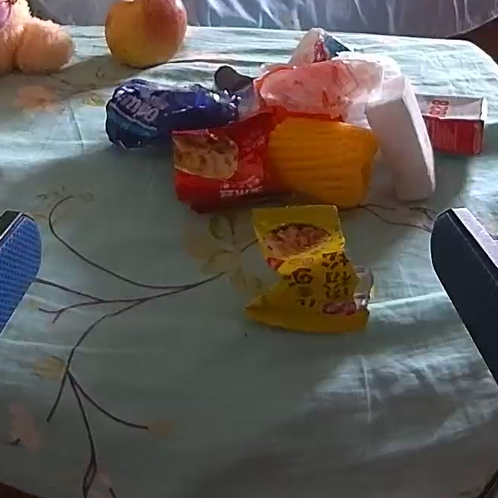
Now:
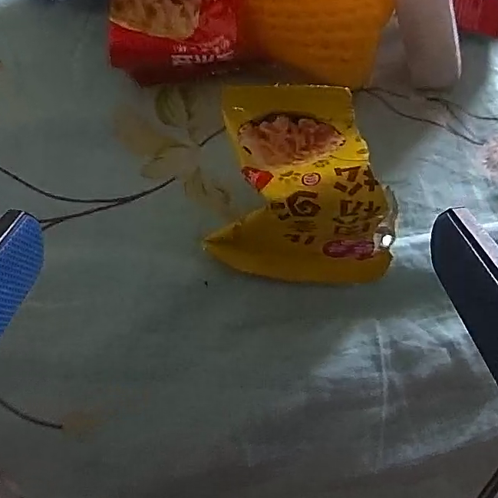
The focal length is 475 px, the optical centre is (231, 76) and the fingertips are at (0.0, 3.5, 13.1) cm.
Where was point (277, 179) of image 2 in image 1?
[287, 262]
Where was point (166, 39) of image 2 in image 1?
[214, 179]
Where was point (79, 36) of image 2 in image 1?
[150, 177]
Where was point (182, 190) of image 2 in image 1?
[229, 281]
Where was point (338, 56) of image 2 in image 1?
[335, 185]
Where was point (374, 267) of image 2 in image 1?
[357, 320]
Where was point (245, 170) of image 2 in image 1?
[268, 260]
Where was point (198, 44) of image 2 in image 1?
[237, 182]
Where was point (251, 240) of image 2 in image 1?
[274, 305]
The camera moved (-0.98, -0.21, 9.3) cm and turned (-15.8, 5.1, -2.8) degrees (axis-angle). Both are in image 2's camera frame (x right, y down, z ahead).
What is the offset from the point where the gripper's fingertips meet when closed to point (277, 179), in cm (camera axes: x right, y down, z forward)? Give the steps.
In image 1: (287, 262)
Lens distortion: too large to triangulate
Depth ≈ 13.9 cm
Right of the camera = (x − centre x) × depth / focal length = (277 − 231) × 13.9 / 475 = 1.3 cm
Down from the camera = (y − centre y) × depth / focal length = (179 − 76) × 13.9 / 475 = 3.0 cm
From the fingertips = (right, down, depth) − fingertips = (1.3, 3.0, 13.9) − (0.0, 3.5, 13.1) = (1.3, -0.5, 0.8) cm
Between the fingers? maybe
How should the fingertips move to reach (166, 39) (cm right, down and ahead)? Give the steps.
In image 1: (214, 179)
Lens distortion: small
Without the rotation = (214, 179) rotated by (15.8, -5.1, 2.8) degrees = (170, 45)
Shift in y = 45 − 39 = 6 px, too small to triangulate
Depth ≈ 20.5 cm
Right of the camera = (x − centre x) × depth / focal length = (166 − 231) × 20.5 / 475 = -2.8 cm
Down from the camera = (y − centre y) × depth / focal length = (39 − 76) × 20.5 / 475 = -1.6 cm
From the fingertips = (right, down, depth) − fingertips = (-2.8, -1.6, 20.5) − (0.0, 3.5, 13.1) = (-2.8, -5.1, 7.4) cm
Between the fingers? no
